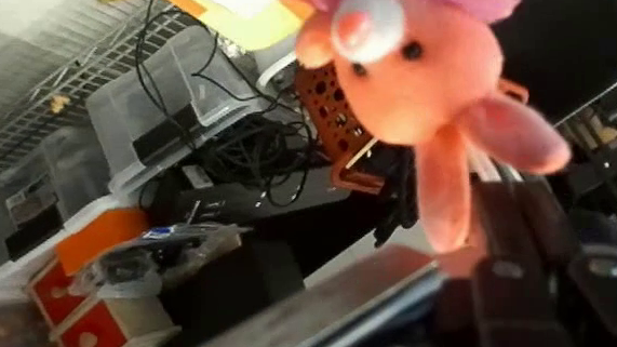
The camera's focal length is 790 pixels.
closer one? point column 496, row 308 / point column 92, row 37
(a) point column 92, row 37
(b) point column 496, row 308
(b) point column 496, row 308
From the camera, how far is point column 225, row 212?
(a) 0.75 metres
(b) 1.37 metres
(b) 1.37 metres
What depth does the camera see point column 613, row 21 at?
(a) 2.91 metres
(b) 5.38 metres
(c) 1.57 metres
(c) 1.57 metres
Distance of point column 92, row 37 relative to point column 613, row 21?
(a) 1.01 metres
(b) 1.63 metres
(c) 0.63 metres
(a) 1.01 metres
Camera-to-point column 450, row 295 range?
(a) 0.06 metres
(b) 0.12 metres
(b) 0.12 metres
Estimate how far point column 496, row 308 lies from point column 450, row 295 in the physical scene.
0.01 metres
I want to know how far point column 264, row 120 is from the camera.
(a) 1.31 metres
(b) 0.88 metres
(a) 1.31 metres
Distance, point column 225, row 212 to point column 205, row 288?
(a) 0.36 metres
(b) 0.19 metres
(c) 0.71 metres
(b) 0.19 metres
